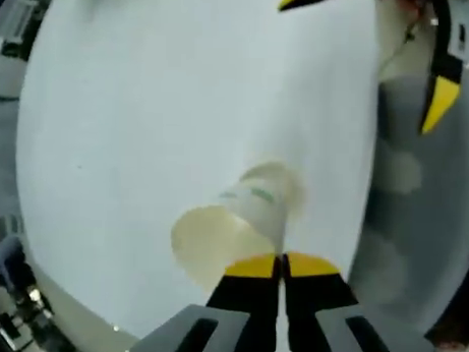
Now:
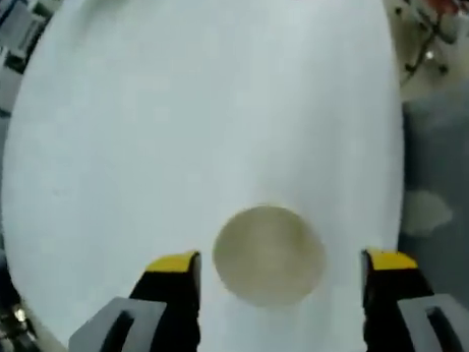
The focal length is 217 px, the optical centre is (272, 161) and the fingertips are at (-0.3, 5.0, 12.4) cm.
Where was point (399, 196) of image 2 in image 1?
[371, 157]
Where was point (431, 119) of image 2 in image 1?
[400, 99]
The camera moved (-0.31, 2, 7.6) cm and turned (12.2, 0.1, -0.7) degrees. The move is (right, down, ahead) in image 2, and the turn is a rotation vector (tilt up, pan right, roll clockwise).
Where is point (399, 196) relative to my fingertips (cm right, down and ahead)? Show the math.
In image 1: (371, 157)
Lens distortion: too large to triangulate
Depth by eye ~ 23.9 cm
Right of the camera ~ 16.0 cm
Down from the camera ~ 4.4 cm
From the fingertips = (right, down, depth) - fingertips = (16.0, 4.4, 23.9) - (-0.3, 5.0, 12.4) = (16.3, -0.6, 11.5) cm
Between the fingers? no
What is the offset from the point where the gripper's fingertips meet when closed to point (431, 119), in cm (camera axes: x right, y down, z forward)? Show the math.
In image 1: (400, 99)
Lens distortion: too large to triangulate
Depth by eye ~ 22.8 cm
Right of the camera ~ 21.1 cm
Down from the camera ~ -5.6 cm
From the fingertips = (right, down, depth) - fingertips = (21.1, -5.6, 22.8) - (-0.3, 5.0, 12.4) = (21.4, -10.6, 10.4) cm
Between the fingers? no
